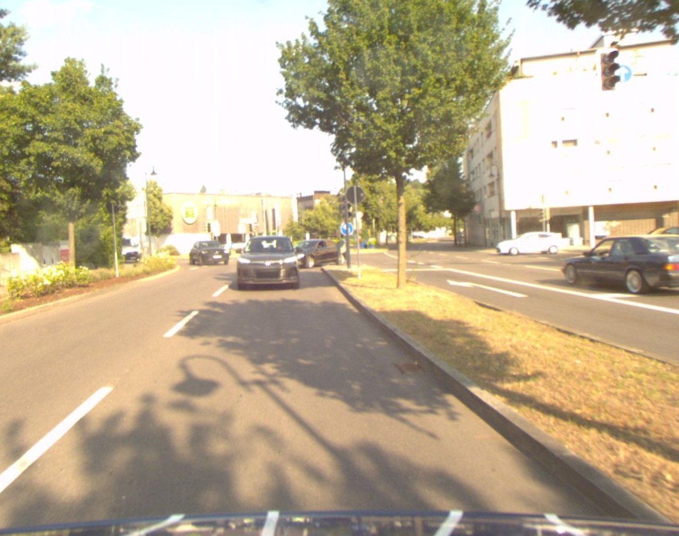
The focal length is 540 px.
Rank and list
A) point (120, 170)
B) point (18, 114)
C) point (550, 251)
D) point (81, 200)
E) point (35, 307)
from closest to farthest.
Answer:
1. point (35, 307)
2. point (18, 114)
3. point (81, 200)
4. point (120, 170)
5. point (550, 251)

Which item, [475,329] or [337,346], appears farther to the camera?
[475,329]

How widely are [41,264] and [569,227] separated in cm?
3927

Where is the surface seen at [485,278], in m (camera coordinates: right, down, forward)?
(4.83, 0.33, 19.34)

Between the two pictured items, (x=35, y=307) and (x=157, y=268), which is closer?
(x=35, y=307)

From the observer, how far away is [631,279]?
43.7ft

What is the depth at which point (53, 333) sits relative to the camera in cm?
957

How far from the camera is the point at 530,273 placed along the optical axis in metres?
21.3

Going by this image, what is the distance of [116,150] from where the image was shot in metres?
14.6

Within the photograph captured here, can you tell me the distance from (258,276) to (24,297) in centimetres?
614

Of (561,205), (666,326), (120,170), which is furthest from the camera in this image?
(561,205)

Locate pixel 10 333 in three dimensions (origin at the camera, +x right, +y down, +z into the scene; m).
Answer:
(-6.20, 1.24, 9.52)

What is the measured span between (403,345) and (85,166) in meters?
10.8

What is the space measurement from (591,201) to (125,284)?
118 feet

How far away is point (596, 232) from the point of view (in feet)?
146

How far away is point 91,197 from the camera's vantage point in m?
17.3

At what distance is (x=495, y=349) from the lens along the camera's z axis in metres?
7.28

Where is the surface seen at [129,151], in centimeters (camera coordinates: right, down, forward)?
(-671, -369, 1623)

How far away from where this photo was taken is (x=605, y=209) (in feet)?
145

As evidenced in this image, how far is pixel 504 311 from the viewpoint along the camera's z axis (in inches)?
455

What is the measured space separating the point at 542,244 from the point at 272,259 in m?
26.1

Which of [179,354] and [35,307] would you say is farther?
[35,307]

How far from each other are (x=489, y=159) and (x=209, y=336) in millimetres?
50224
